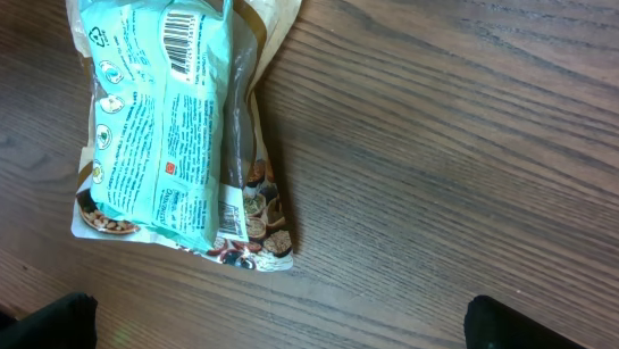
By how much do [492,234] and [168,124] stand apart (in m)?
0.173

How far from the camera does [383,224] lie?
214 mm

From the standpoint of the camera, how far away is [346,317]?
0.240 metres

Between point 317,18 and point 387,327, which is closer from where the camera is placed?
point 317,18

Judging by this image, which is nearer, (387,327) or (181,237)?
(181,237)

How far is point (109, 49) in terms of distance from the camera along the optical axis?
0.549 feet

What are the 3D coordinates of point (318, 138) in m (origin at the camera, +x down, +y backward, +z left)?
(-0.020, -0.209, -0.005)

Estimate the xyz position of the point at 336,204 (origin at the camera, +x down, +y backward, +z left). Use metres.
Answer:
(0.017, -0.218, -0.016)

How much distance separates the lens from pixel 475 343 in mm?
93

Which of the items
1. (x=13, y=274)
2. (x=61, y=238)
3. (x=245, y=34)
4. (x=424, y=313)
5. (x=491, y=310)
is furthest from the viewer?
(x=13, y=274)

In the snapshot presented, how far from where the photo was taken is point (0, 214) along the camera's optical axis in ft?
1.016

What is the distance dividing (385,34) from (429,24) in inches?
0.81

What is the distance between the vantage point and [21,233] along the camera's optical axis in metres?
0.310

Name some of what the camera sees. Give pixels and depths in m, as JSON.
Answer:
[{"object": "barcode", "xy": [185, 38], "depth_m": 0.148}]

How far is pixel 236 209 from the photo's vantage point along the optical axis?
7.63 inches

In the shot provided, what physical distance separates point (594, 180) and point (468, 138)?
59mm

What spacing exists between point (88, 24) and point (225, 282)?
18.0 cm

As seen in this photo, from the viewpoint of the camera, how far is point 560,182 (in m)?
0.182
